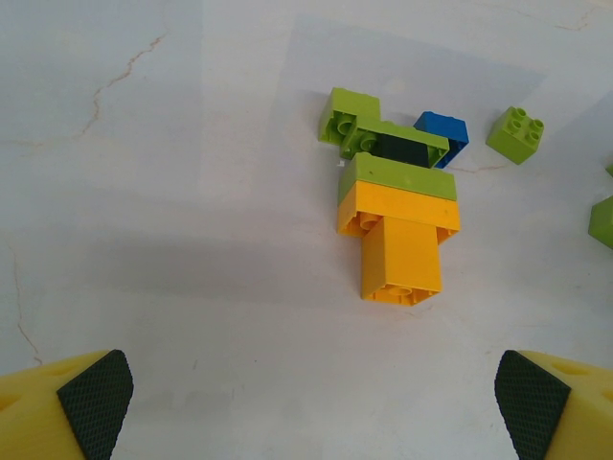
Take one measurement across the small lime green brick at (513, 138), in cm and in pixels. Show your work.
Physical size ≈ 3.5 cm
Opposite edges: (503, 154), (528, 117)
Apparent size = √((528 - 503)² + (154 - 117)²) = 45 px
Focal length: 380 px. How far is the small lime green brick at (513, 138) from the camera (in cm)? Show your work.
Depth = focal length × physical size / apparent size = 380 × 3.5 / 45 = 29.6 cm
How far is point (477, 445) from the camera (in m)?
0.193
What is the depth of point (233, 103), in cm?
24.8
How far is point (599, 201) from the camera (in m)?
0.301
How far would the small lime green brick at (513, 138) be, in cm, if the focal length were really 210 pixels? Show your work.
Depth = focal length × physical size / apparent size = 210 × 3.5 / 45 = 16.3 cm
